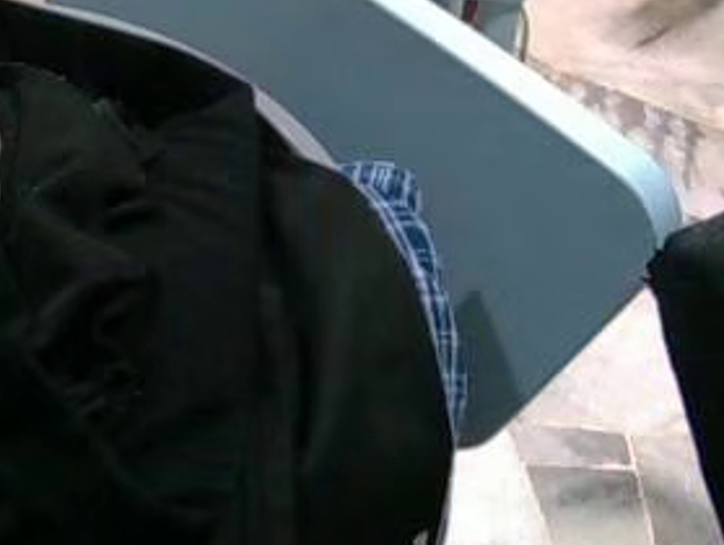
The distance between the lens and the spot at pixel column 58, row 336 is 30.4 cm.
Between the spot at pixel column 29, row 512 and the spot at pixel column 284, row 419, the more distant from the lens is the spot at pixel column 284, row 419.
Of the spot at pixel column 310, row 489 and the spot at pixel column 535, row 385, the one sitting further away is the spot at pixel column 535, row 385.
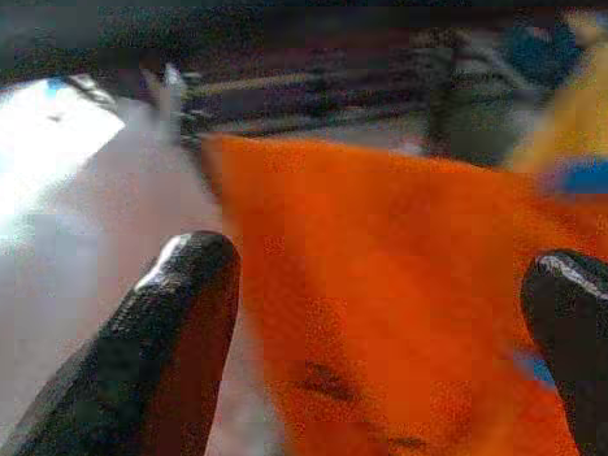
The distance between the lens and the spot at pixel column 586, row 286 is 7.9 cm.
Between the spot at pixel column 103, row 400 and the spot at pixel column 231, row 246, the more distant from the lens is the spot at pixel column 231, row 246.
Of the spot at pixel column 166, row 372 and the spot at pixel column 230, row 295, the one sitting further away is the spot at pixel column 230, row 295.
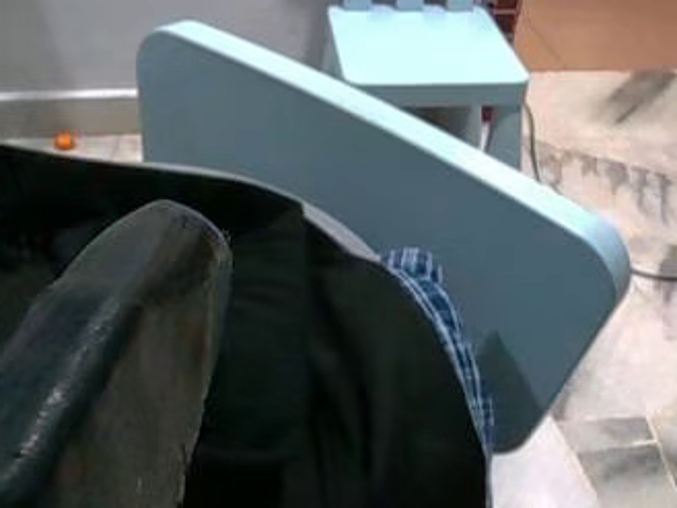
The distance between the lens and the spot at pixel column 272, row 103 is 51.9 cm.
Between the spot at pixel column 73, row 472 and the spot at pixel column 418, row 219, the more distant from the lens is the spot at pixel column 418, row 219.
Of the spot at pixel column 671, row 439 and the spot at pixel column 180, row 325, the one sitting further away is the spot at pixel column 671, row 439.
